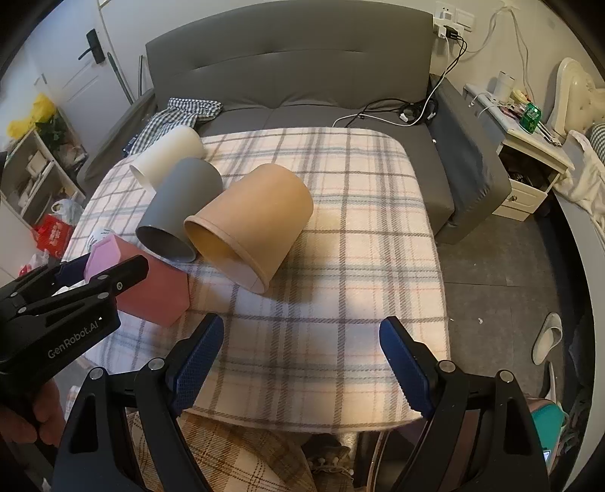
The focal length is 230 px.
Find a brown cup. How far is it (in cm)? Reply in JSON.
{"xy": [246, 231], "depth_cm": 15.6}
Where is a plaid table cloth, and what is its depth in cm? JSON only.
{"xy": [301, 363], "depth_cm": 18.0}
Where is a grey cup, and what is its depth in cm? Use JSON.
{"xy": [194, 181], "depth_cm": 21.2}
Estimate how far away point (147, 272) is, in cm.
14.3
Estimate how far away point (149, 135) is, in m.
0.67
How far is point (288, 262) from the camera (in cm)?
22.7
